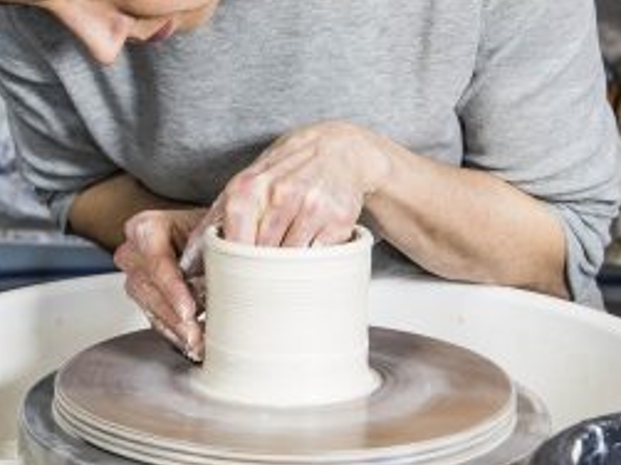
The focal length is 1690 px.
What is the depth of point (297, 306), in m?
0.96
